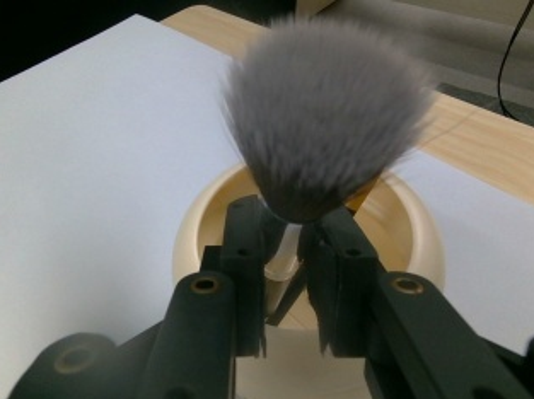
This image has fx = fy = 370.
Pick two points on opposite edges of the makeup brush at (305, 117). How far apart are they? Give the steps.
True size: about 3.8 cm
Edge pixels: (248, 166), (392, 43)
Apparent size = sqrt((392 - 248)^2 + (166 - 43)^2) = 189 px
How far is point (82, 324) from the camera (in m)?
0.23
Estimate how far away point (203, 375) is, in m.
0.05
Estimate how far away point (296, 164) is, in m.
0.07
